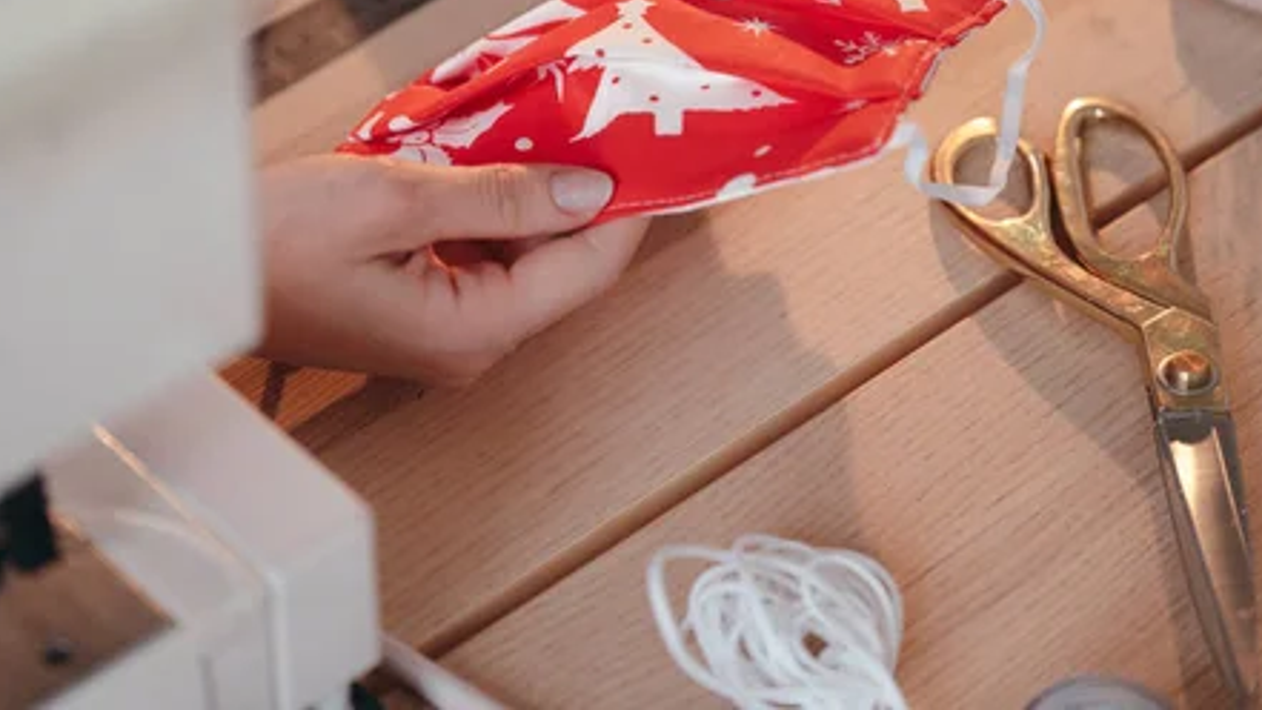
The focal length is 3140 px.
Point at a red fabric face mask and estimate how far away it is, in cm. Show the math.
Position in the image: (716, 73)
Edge pixels: (356, 130), (1043, 27)
Size in pixels = √((1043 - 356)² + (130 - 27)²) = 695 px
Actual size ≈ 18.1 cm
Depth = focal length × actual size / size in pixels = 3140 × 18.1 / 695 = 81.8 cm
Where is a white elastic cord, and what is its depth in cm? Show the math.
Position in the image: (1000, 141)
Edge pixels: (934, 198), (1043, 7)
Size in pixels = √((1043 - 934)² + (198 - 7)²) = 220 px
Actual size ≈ 5.6 cm
Depth = focal length × actual size / size in pixels = 3140 × 5.6 / 220 = 79.9 cm
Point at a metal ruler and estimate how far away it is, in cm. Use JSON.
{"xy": [370, 1], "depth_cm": 93.3}
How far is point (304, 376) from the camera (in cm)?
82.3
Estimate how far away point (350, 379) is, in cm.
82.2
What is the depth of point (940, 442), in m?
0.80
